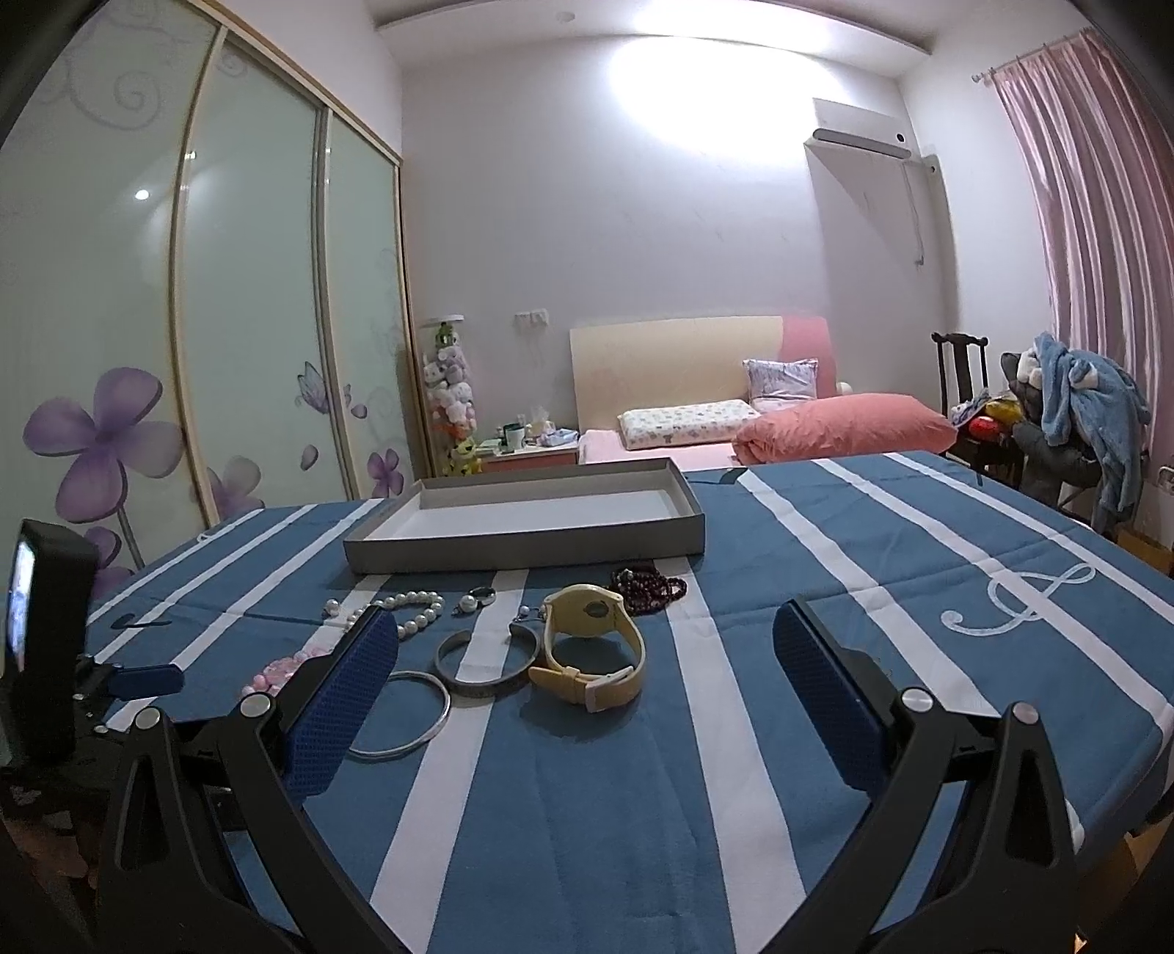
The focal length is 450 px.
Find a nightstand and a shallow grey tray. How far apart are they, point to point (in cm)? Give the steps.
Nightstand: at (523, 455), depth ≈ 214.1 cm
Shallow grey tray: at (629, 508), depth ≈ 48.9 cm
Offset in the image plane ≈ 37.1 cm
Depth offset = 214.1 − 48.9 = 165.2 cm
Distance = √(offset in the image plane² + depth offset²) = √(37.1² + 165.2²) = 169.3 cm
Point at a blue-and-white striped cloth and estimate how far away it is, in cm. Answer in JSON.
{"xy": [682, 820], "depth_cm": 13.8}
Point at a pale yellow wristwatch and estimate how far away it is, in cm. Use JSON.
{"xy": [577, 610], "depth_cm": 26.1}
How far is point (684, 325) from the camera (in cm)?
226.8
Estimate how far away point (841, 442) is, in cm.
118.6
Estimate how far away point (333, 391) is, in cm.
155.6
